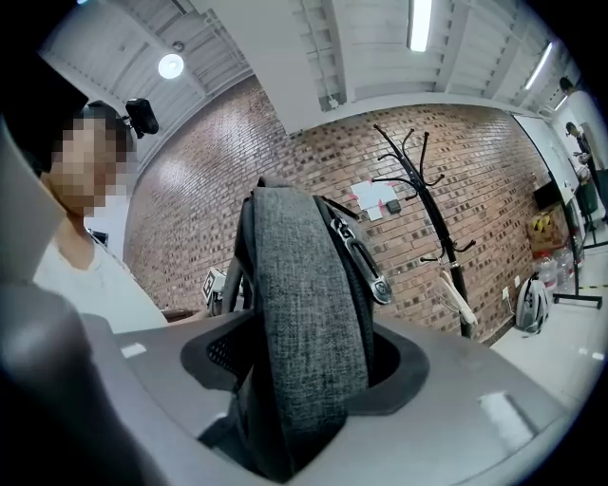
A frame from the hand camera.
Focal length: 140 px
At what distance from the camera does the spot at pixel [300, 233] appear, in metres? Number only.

0.087

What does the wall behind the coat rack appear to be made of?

The wall appears to be made of brick.

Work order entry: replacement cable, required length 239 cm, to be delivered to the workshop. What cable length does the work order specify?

239 cm

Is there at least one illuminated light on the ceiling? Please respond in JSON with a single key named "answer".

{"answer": "yes"}

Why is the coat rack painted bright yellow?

The coat rack is not bright yellow; it is black.

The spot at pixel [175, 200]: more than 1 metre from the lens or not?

yes

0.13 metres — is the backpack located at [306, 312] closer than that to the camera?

yes

